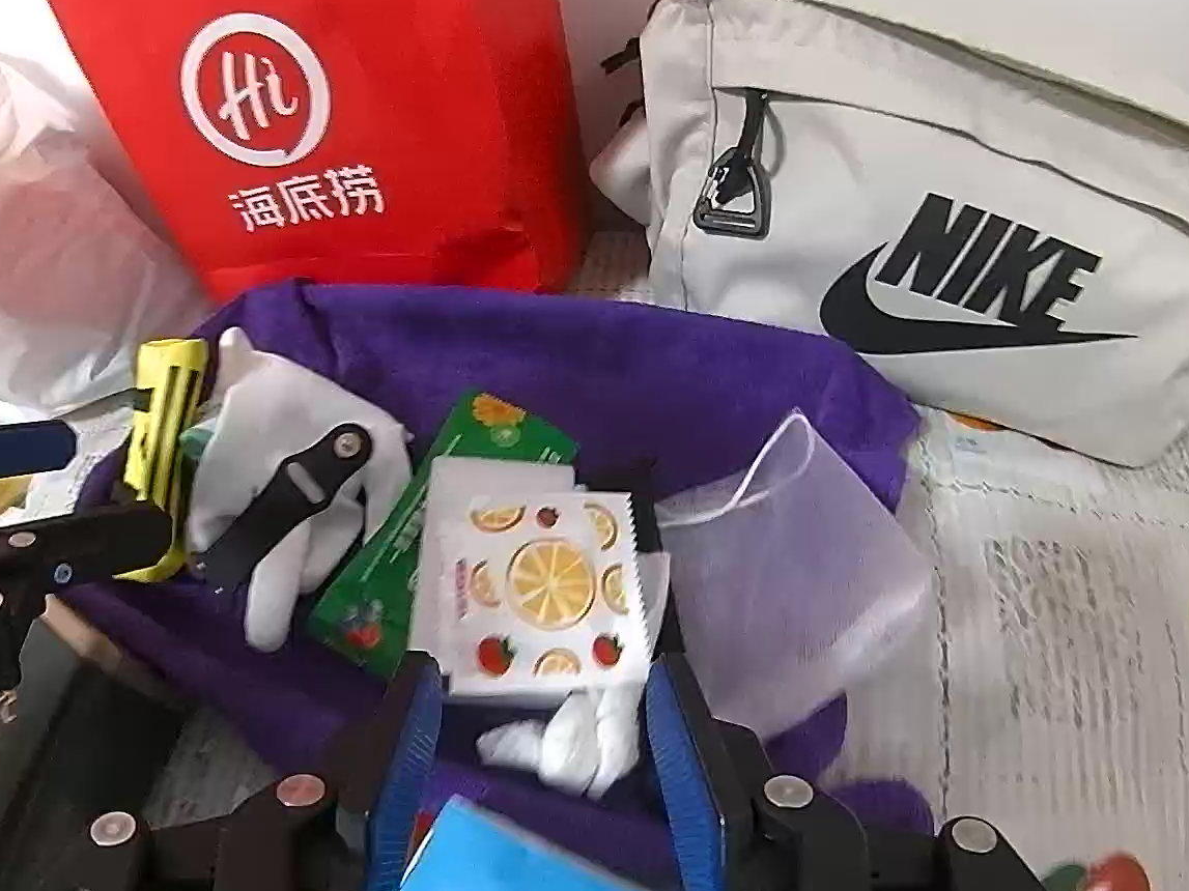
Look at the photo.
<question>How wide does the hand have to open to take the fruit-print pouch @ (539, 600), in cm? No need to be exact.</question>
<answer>6 centimeters.</answer>
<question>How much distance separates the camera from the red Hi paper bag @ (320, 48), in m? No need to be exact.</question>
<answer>0.20 meters.</answer>
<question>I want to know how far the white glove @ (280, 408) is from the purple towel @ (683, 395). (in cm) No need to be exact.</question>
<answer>17 centimeters.</answer>
